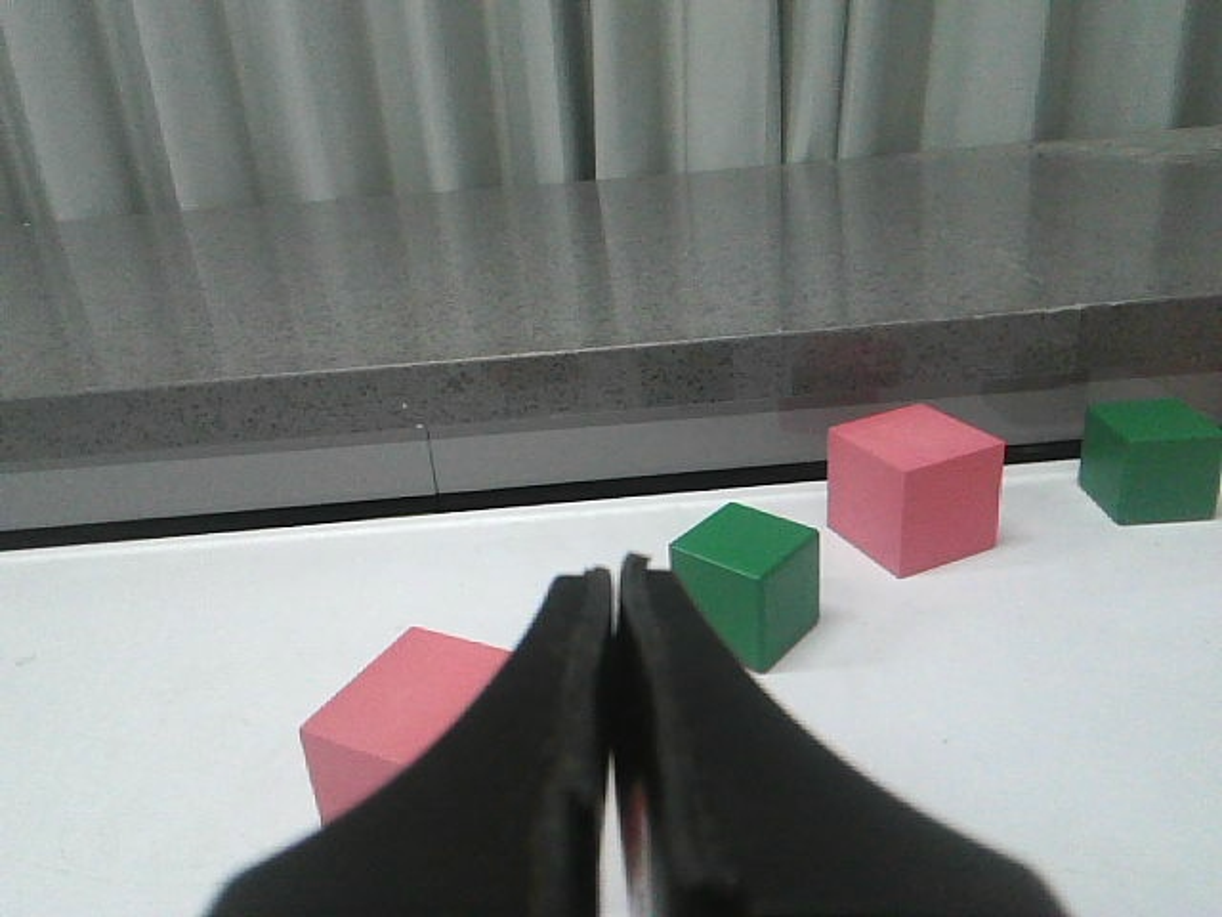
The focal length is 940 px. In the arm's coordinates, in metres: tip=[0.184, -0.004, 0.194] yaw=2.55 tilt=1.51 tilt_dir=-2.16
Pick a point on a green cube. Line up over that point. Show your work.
Green cube: pixel (745, 564)
Spot straight below the gripper: below the picture
Gap right in the picture ≈ 0.046 m
Gap up in the picture ≈ 0.242 m
Picture right, in the arm's axes = (cos(yaw), sin(yaw)) = (cos(2.55), sin(2.55)) = (-0.830, 0.558)
Picture up, in the arm's axes = (-sin(yaw), cos(yaw)) = (-0.558, -0.830)
Move = gap right × picture right + gap up × picture up = 0.046 × (-0.830, 0.558) + 0.242 × (-0.558, -0.830) = (-0.173, -0.175) m
New position = tip + move = (0.184, -0.004) + (-0.173, -0.175) = (0.011, -0.179) m
Length of the move = √((-0.173)² + (-0.175)²) = 0.246 m
Lined up already (within 0.02 m)? 0.246 ≥ 0.02, so no
